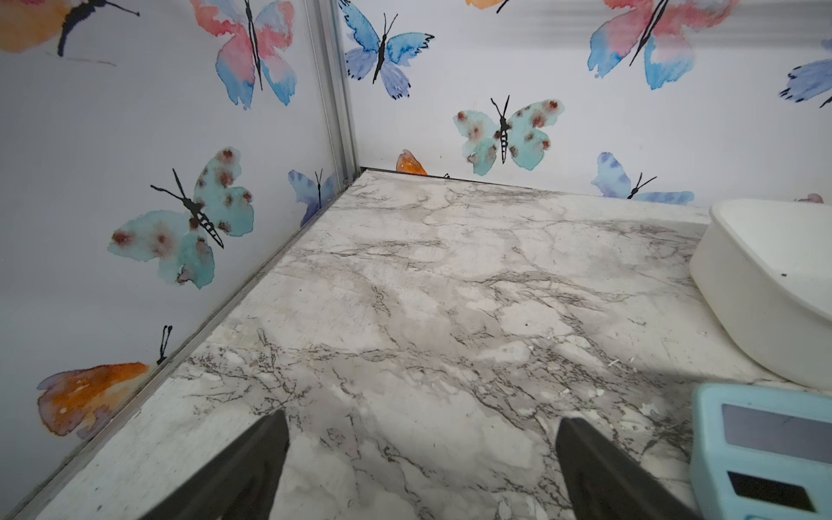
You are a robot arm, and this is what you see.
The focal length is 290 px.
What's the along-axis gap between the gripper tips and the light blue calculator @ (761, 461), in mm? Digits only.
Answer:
28
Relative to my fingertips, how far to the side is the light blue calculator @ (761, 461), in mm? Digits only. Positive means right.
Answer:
+176
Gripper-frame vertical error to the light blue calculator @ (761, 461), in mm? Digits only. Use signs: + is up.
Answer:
-64
